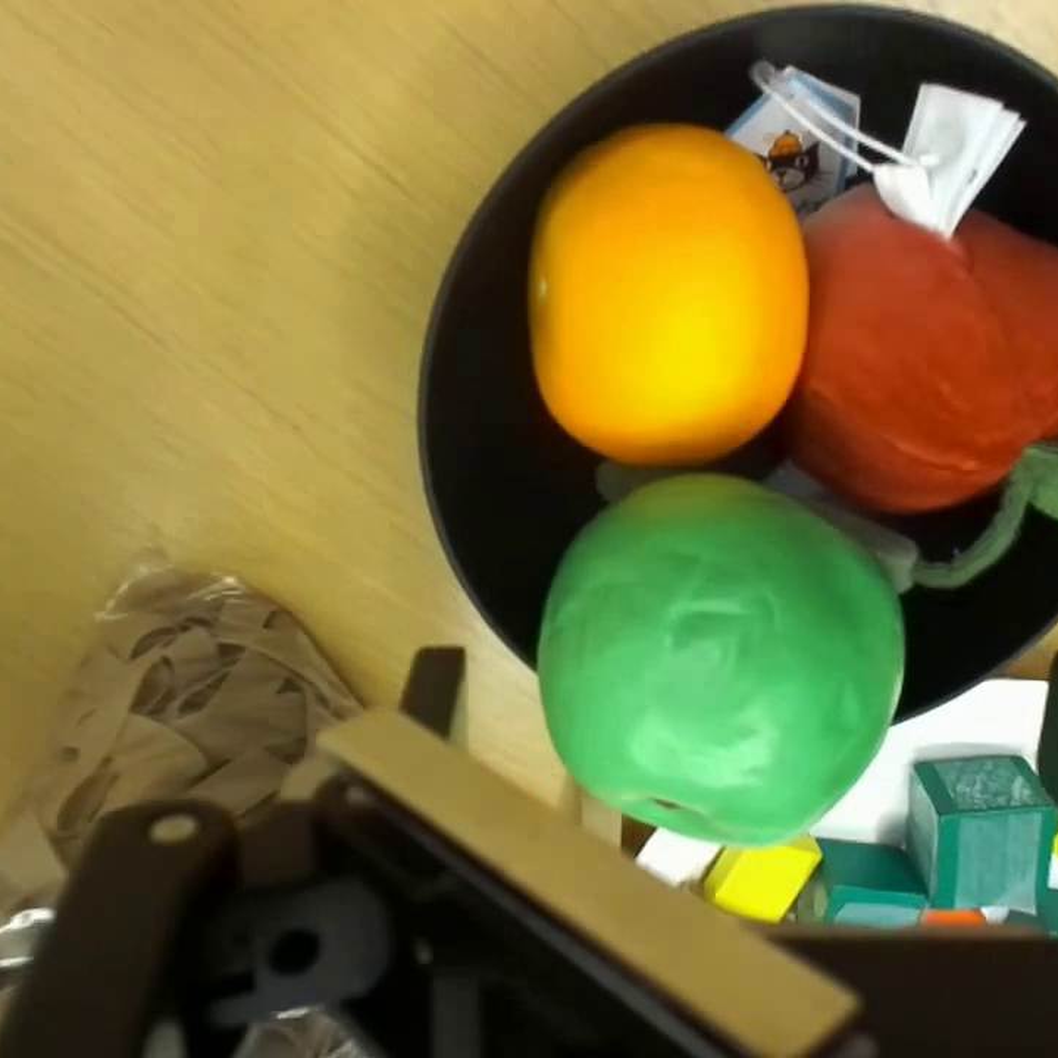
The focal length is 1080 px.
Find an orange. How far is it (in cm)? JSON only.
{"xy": [669, 296], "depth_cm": 21.8}
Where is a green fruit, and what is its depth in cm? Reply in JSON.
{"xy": [722, 663], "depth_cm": 19.9}
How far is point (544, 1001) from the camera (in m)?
0.085
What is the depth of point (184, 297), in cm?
29.1
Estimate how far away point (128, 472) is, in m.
0.311
